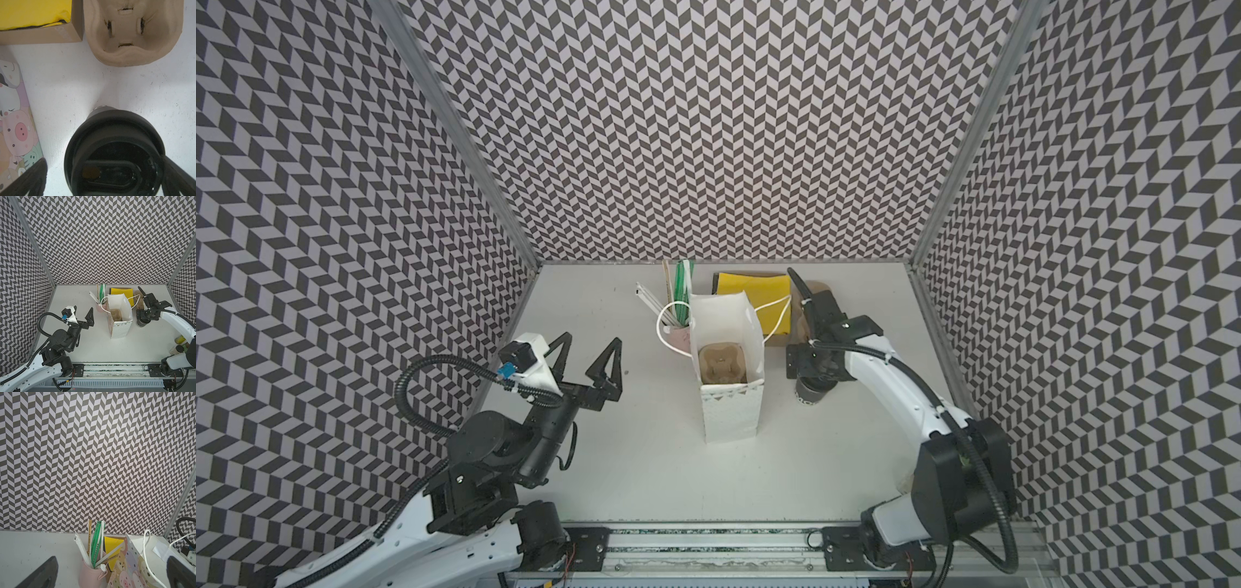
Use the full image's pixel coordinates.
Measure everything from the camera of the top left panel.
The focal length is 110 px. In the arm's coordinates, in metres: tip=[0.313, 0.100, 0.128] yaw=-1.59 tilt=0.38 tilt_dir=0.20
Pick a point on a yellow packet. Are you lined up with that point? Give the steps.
Yellow packet: pixel (2, 13)
Spot straight below the gripper: (100, 124)
Gap right in the image ≈ -0.132 m
Gap up in the image ≈ 0.157 m
Image right, in the arm's axes = (cos(yaw), sin(yaw)) = (cos(-1.59), sin(-1.59)) = (-0.019, -1.000)
Image up, in the arm's axes = (-sin(yaw), cos(yaw)) = (1.000, -0.019)
Move = gap right × image right + gap up × image up = -0.132 × (-0.019, -1.000) + 0.157 × (1.000, -0.019) = (0.160, 0.129) m
Goal = tip + move = (0.313, 0.100) + (0.160, 0.129) = (0.473, 0.229) m
Distance to move = √(0.160² + 0.129²) = 0.206 m
Lined up (within 0.02 m)? 0.206 ≥ 0.02, so no
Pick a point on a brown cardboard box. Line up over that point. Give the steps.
Brown cardboard box: pixel (32, 37)
Spot straight below the gripper: (100, 124)
Gap right in the image ≈ -0.104 m
Gap up in the image ≈ 0.137 m
Image right, in the arm's axes = (cos(yaw), sin(yaw)) = (cos(-1.59), sin(-1.59)) = (-0.019, -1.000)
Image up, in the arm's axes = (-sin(yaw), cos(yaw)) = (1.000, -0.019)
Move = gap right × image right + gap up × image up = -0.104 × (-0.019, -1.000) + 0.137 × (1.000, -0.019) = (0.139, 0.101) m
Goal = tip + move = (0.313, 0.100) + (0.139, 0.101) = (0.452, 0.201) m
Distance to move = √(0.139² + 0.101²) = 0.172 m
Lined up before the move (within 0.02 m)? 0.172 ≥ 0.02, so no
